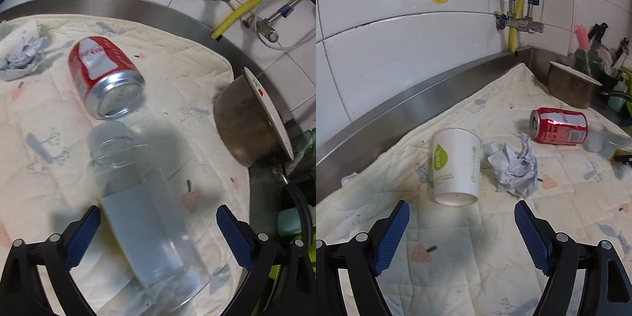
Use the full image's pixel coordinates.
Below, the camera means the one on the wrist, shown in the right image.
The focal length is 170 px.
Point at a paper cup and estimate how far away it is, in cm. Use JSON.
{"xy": [455, 167], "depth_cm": 18.8}
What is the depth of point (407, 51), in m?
0.184
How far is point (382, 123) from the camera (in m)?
0.184
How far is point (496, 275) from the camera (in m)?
0.154
